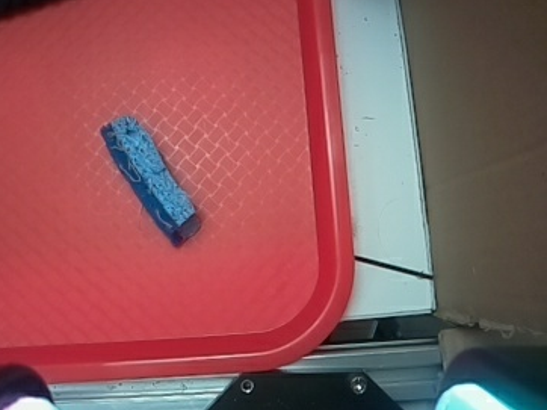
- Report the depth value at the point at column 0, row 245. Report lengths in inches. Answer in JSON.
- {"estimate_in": 10.7}
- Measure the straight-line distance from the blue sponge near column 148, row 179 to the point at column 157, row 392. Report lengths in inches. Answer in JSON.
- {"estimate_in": 4.7}
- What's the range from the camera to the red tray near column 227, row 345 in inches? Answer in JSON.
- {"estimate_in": 10.6}
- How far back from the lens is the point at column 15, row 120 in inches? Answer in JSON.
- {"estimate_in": 11.0}
